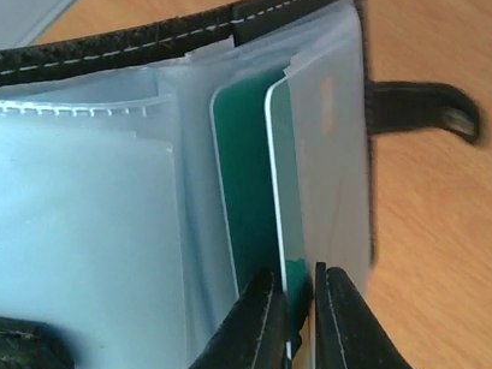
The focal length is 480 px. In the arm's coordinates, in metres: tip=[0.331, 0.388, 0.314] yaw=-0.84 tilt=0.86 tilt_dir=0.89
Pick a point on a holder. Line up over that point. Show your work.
Holder: pixel (84, 188)
Where the gripper would land: (300, 291)
Offset right in the picture ≈ -0.024 m
Offset up in the picture ≈ 0.012 m
Picture right, in the arm's axes = (cos(yaw), sin(yaw)) = (cos(-0.84), sin(-0.84)) = (0.667, -0.745)
Picture up, in the arm's axes = (-sin(yaw), cos(yaw)) = (0.745, 0.667)
Move = offset right · picture right + offset up · picture up = -0.024 · (0.667, -0.745) + 0.012 · (0.745, 0.667) = (-0.007, 0.026) m
Goal = tip + move = (0.331, 0.388) + (-0.007, 0.026) = (0.324, 0.414) m
Length of the move = √((-0.007)² + 0.026²) = 0.027 m
Already lined up (within 0.02 m)? 0.027 ≥ 0.02, so no
